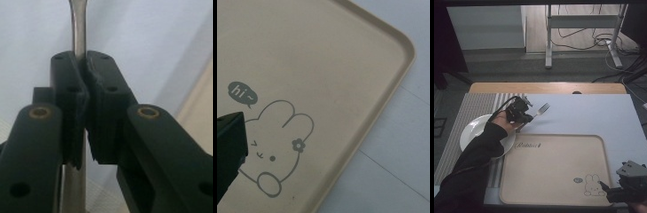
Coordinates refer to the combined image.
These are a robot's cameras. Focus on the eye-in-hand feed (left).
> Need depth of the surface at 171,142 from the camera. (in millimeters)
71
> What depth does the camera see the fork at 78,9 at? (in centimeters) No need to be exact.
11
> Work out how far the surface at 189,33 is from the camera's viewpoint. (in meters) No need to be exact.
0.16
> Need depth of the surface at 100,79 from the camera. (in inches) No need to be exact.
4
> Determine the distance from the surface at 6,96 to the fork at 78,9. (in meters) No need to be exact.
0.06
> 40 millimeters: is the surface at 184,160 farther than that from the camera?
yes
